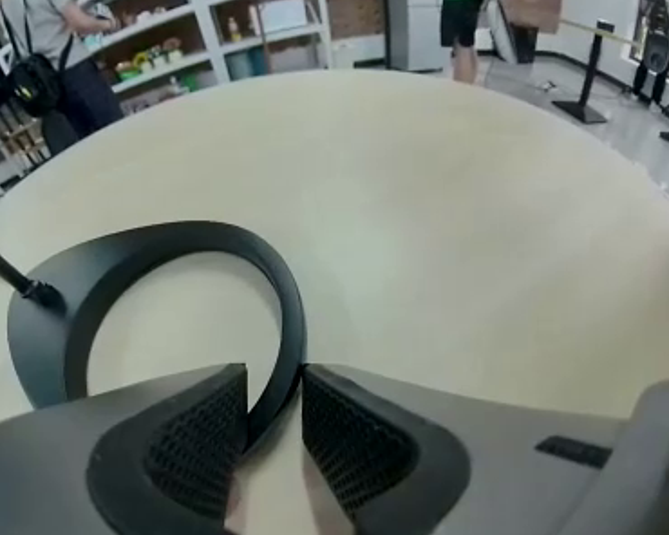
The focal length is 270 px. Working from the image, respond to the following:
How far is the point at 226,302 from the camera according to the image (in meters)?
0.132

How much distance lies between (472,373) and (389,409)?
54 millimetres

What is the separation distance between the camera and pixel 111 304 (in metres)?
0.132

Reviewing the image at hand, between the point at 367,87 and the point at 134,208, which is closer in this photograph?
the point at 134,208

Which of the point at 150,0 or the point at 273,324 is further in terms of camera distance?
the point at 150,0

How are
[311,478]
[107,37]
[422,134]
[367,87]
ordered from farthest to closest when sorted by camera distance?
[107,37]
[367,87]
[422,134]
[311,478]

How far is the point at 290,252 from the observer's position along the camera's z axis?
0.157 m

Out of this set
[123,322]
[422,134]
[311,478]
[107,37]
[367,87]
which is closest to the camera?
[311,478]

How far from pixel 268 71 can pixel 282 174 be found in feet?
9.120

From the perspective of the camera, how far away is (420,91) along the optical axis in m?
0.293

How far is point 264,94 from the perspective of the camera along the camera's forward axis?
1.106 ft

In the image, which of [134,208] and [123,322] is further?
[134,208]

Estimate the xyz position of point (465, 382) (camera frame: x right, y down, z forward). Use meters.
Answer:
(0.056, 0.048, 0.112)

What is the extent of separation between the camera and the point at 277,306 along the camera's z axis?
13.0 centimetres

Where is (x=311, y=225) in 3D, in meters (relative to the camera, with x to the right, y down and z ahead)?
(-0.014, -0.027, 0.170)

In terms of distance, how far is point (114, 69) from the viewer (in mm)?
1690

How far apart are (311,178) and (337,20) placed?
127.33 inches

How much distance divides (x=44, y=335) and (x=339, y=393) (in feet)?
0.572

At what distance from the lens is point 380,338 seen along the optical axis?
0.413 feet

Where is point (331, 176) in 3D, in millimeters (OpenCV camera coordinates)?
(-1, -68, 198)

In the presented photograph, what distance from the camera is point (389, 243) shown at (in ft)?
0.518

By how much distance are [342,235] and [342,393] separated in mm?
96

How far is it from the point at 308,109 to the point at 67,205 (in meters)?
0.310
